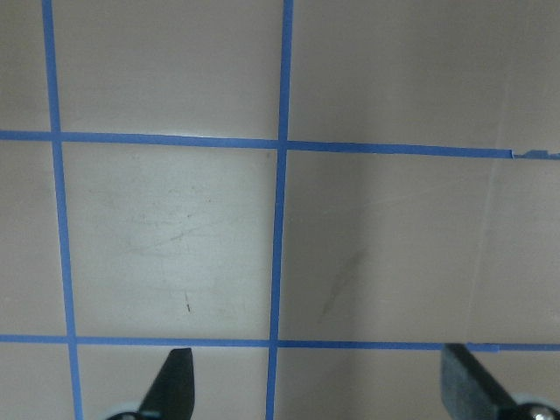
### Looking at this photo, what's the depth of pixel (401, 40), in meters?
Pixel (401, 40) has a depth from the camera of 0.416m.

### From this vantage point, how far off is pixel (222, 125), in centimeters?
The camera sees pixel (222, 125) at a depth of 43.0cm.

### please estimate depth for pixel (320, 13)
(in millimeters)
The z-distance from the camera to pixel (320, 13) is 408mm.

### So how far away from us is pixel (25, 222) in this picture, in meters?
The depth of pixel (25, 222) is 0.446m.

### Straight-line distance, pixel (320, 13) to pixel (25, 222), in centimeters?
A string stretched from pixel (320, 13) to pixel (25, 222) would measure 38.8cm.

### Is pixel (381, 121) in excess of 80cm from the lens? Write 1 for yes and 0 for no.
0

